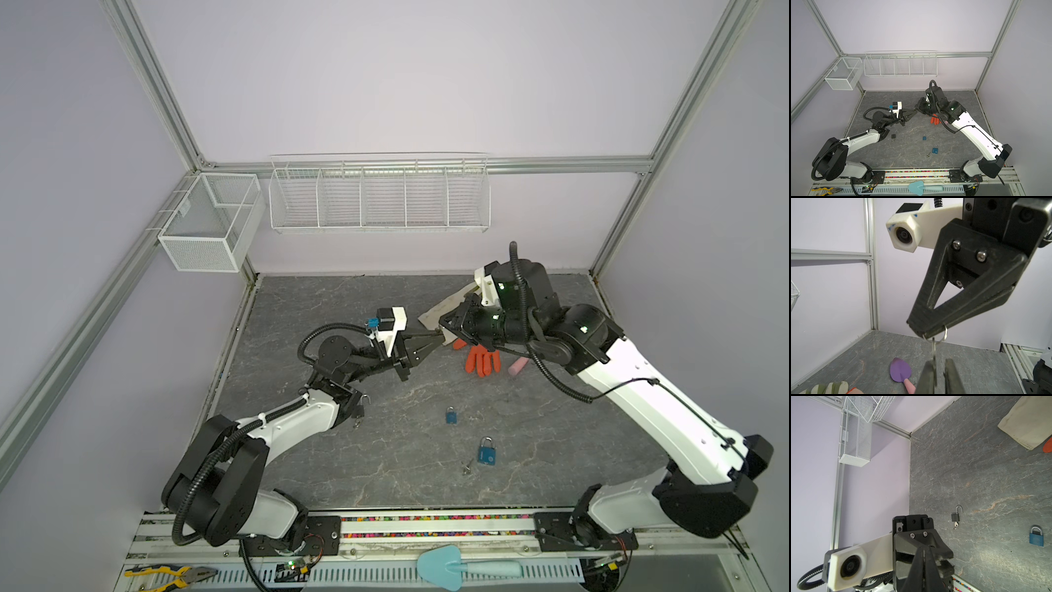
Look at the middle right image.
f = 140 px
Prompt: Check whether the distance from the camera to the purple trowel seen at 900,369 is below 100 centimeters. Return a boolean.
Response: true

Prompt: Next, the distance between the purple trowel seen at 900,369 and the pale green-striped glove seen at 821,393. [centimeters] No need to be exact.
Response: 23 centimeters

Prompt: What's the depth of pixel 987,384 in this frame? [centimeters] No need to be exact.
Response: 45 centimeters

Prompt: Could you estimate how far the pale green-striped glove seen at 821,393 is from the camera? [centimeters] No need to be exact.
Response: 45 centimeters

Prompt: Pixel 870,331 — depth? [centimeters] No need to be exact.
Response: 83 centimeters

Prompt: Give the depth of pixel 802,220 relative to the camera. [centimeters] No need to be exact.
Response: 47 centimeters

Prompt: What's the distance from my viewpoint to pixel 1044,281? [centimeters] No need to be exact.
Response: 55 centimeters

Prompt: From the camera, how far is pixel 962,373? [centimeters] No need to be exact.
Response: 50 centimeters

